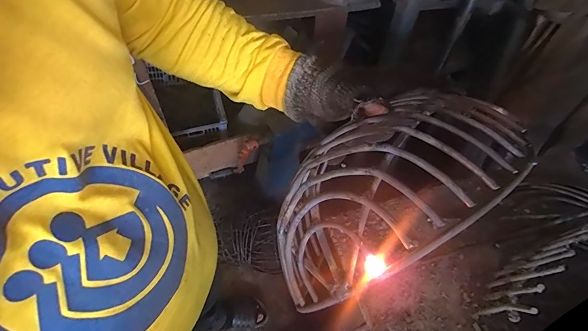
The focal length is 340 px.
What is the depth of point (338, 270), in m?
0.210
